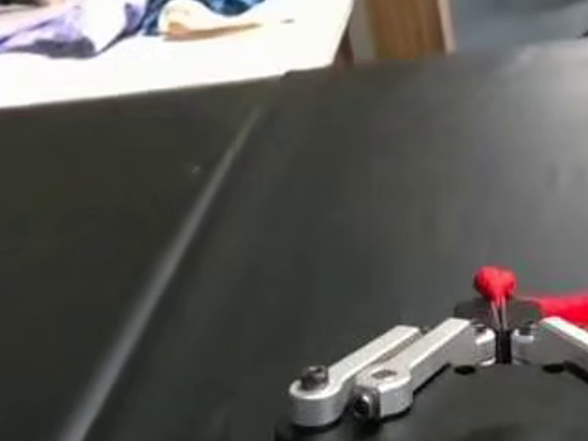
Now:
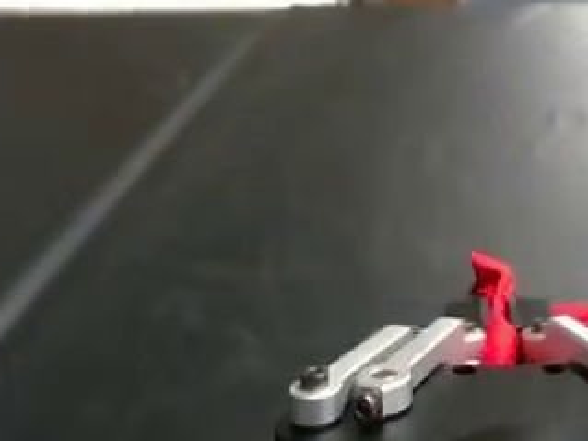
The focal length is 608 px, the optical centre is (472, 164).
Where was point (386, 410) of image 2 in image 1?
moved
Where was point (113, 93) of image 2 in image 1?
[132, 192]
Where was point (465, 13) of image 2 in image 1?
[456, 64]
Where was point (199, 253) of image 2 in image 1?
[241, 359]
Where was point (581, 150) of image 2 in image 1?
[584, 206]
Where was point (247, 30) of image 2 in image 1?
[249, 108]
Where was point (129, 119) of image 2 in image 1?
[152, 219]
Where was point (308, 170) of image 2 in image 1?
[329, 257]
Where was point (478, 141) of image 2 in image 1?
[485, 207]
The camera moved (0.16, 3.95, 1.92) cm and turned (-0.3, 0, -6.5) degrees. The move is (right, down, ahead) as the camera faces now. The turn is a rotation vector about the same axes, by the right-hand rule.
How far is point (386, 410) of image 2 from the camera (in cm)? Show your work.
Match in image 1: it moved, so can't triangulate
Depth by eye ≈ 15.5 cm
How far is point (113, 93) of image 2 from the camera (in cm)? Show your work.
Match in image 1: (132, 192)
Lens distortion: small
Without the rotation = (132, 192) rotated by (0.3, 0, 6.5) degrees = (131, 150)
Disparity in y = 150 − 93 = 57 px
Pixels from centre = 150 − 164 = -14 px
Depth = (focal length × move down − pixels from centre × move ahead) ÷ disparity = (608 × 3.95 − (-14) × 1.92) ÷ 57 = (2401.6 − (-26.88)) ÷ 57 = 2428.48 ÷ 57 = 42.6 cm
